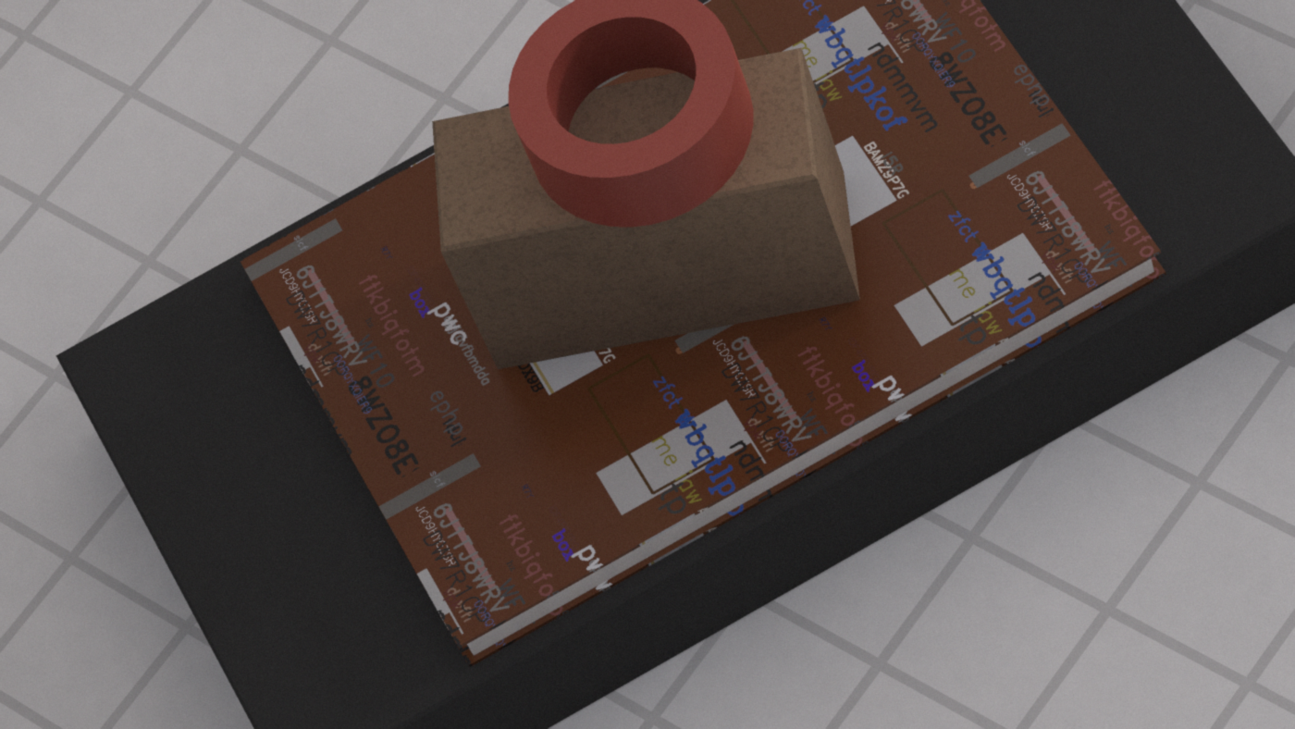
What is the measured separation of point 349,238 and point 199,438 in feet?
0.18

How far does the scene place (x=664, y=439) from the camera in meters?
1.02

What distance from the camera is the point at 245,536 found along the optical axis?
1047 millimetres

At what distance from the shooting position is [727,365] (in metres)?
1.03

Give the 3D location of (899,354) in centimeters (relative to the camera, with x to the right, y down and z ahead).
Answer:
(5.4, -0.2, 102.2)

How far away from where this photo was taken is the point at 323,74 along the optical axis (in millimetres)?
1149

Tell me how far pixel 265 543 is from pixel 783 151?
0.489ft

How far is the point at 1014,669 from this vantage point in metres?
1.02

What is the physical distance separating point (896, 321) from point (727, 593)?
0.07 meters

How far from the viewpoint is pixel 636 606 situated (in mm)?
1021

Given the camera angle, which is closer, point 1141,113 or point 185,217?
point 1141,113

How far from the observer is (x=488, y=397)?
1.04 m

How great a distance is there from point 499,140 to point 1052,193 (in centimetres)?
12.2

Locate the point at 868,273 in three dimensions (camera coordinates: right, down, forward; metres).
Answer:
(0.048, -0.020, 1.034)

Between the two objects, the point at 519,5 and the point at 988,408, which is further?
the point at 519,5

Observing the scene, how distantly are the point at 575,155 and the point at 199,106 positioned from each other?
0.642ft

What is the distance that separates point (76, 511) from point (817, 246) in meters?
0.20

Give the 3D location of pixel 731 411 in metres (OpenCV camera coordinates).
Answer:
(0.018, 0.010, 1.024)

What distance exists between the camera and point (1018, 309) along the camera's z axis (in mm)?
1021

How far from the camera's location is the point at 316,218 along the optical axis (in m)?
1.08
